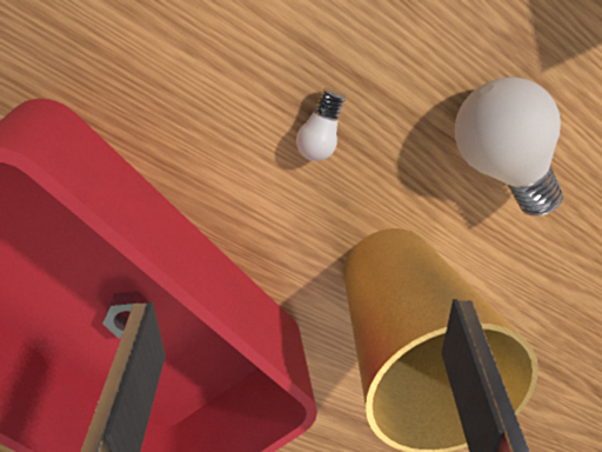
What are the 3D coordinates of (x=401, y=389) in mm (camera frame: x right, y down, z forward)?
(60, 97, 314)

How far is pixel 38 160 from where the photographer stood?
224 mm

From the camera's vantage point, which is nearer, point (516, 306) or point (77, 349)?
point (77, 349)

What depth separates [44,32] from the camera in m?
0.263

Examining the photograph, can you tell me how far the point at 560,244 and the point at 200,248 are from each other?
0.251 metres

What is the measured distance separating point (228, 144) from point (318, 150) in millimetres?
53

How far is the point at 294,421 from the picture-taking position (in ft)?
1.072

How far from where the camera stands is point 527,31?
29.8 cm

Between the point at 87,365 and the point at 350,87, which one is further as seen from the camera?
the point at 87,365

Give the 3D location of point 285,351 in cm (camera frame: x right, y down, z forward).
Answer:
(-1.0, 7.6, 32.3)

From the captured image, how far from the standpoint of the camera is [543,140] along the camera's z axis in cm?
27.2

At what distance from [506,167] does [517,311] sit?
16.2 cm

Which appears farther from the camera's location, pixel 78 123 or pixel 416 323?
pixel 78 123

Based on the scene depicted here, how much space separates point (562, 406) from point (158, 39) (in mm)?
438

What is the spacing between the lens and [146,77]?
0.920 feet

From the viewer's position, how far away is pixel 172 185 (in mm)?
312

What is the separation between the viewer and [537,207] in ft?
1.027
